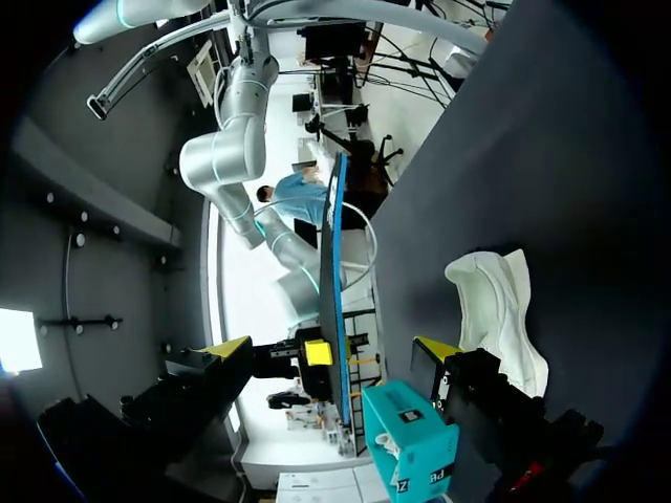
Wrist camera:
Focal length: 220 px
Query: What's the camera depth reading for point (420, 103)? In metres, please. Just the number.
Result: 1.5
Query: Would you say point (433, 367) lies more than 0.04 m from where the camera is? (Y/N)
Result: Y
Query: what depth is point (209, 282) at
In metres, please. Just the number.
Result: 2.7
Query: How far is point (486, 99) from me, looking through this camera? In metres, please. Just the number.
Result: 0.2
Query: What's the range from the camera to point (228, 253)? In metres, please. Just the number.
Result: 3.2
